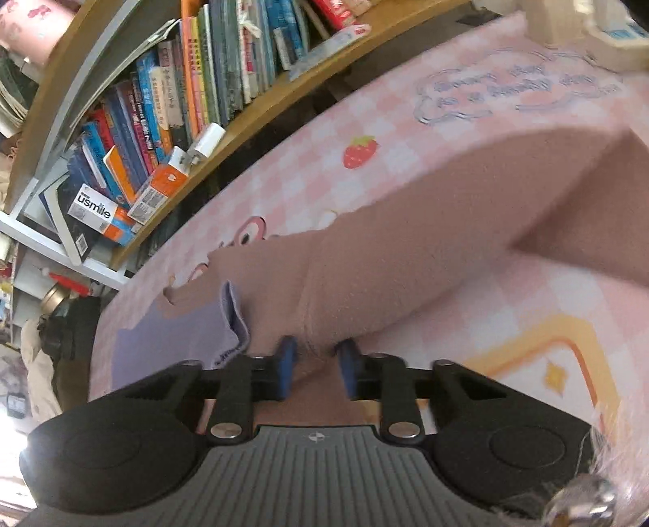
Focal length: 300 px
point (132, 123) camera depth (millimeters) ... 362
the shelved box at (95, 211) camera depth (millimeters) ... 431
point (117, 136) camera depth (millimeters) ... 378
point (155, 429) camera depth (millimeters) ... 52
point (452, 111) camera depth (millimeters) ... 217
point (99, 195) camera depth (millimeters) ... 446
